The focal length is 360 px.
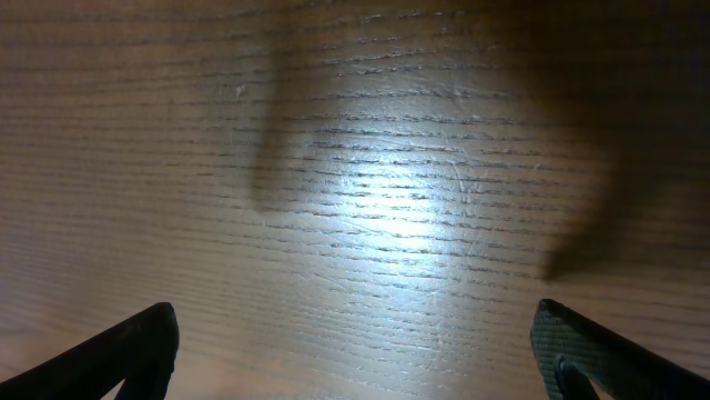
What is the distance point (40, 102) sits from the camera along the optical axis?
11.3cm

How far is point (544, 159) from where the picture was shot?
0.084 meters

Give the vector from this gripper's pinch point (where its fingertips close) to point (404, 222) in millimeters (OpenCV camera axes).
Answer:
(15, -28, 9)

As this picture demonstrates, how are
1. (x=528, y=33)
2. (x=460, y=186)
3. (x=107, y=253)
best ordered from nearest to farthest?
1. (x=528, y=33)
2. (x=460, y=186)
3. (x=107, y=253)

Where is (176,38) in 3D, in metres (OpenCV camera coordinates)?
(-0.044, -0.040, 0.090)

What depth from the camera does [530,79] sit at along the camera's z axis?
0.076 meters

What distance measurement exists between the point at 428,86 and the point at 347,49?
0.020m

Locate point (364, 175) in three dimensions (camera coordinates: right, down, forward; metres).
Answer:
(0.003, -0.006, 0.099)

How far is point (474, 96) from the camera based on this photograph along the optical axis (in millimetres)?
80

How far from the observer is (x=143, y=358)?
0.264ft

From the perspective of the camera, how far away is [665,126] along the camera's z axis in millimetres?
74

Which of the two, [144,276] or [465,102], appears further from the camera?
[144,276]

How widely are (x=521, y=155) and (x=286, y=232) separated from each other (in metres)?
0.073

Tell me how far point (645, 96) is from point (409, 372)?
12.0 centimetres

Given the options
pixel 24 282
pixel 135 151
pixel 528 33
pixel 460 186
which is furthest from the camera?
pixel 24 282

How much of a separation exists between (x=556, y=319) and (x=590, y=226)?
2.5cm

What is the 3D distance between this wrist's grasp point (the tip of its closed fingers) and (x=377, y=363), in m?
0.060

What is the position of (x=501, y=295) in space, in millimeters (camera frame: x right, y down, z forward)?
(46, 29, 109)

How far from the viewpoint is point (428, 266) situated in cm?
11.0

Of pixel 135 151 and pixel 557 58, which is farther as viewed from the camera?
pixel 135 151

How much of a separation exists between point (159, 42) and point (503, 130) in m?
0.089

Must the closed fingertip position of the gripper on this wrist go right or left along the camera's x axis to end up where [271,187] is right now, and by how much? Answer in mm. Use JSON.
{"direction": "left", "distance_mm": 24}

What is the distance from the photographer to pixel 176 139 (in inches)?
4.25

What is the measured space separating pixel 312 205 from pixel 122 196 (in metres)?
0.073

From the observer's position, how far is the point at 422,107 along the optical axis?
8.5 cm

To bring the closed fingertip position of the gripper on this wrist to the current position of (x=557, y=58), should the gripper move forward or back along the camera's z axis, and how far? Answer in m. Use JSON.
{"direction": "back", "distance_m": 0.022}

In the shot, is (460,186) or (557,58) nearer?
(557,58)
